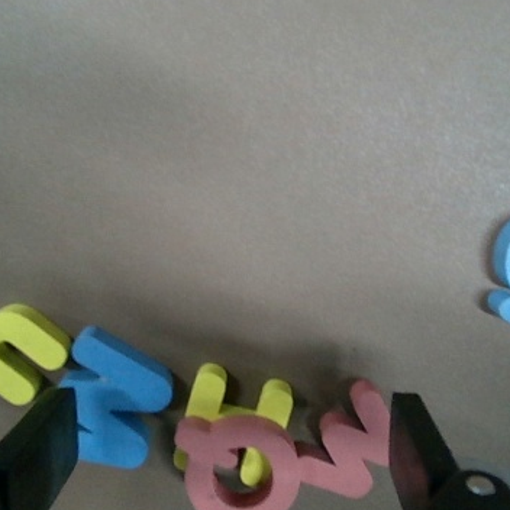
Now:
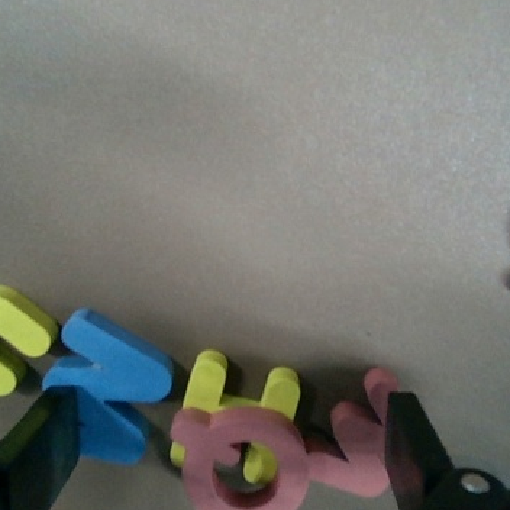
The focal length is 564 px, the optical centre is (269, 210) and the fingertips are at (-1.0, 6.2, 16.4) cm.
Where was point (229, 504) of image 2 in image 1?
[227, 504]
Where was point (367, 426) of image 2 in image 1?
[353, 433]
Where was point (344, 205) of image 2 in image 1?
[332, 232]
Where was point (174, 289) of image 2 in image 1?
[175, 306]
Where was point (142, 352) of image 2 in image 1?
[145, 367]
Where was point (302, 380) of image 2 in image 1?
[294, 391]
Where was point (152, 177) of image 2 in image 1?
[151, 191]
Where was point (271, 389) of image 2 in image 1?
[266, 399]
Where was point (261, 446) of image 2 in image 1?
[257, 451]
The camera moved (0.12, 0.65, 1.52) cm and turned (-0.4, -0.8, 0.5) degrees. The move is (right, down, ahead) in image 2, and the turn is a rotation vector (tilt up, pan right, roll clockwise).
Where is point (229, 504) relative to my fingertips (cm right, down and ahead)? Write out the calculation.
In image 1: (227, 504)
Lens distortion: small
With the camera's turn undone = (227, 504) rotated by (0.4, 0.8, -0.5) degrees = (238, 499)
Parallax in x = 238 - 229 = 9 px, too small to triangulate
Depth by eye ≈ 14.5 cm
Right of the camera = (x - centre x) * depth / focal length = (229 - 269) * 14.5 / 564 = -1.0 cm
Down from the camera = (y - centre y) * depth / focal length = (504 - 210) * 14.5 / 564 = 7.6 cm
Offset = (right, down, depth) - fingertips = (-1.0, 7.6, 14.5) - (-1.0, 6.2, 16.4) = (0.0, 1.4, -1.9) cm
Is that point where the fingertips would close? maybe
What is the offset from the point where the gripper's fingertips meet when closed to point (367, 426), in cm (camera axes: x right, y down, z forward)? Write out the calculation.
In image 1: (353, 433)
Lens distortion: small
With the camera's turn undone = (353, 433) rotated by (0.4, 0.8, -0.5) degrees = (363, 428)
Parallax in x = 363 - 367 = -4 px, too small to triangulate
Depth by eye ≈ 14.8 cm
Right of the camera = (x - centre x) * depth / focal length = (367 - 269) * 14.8 / 564 = 2.6 cm
Down from the camera = (y - centre y) * depth / focal length = (426 - 210) * 14.8 / 564 = 5.7 cm
Offset = (right, down, depth) - fingertips = (2.6, 5.7, 14.8) - (-1.0, 6.2, 16.4) = (3.6, -0.5, -1.6) cm
Is that point where the fingertips would close? maybe
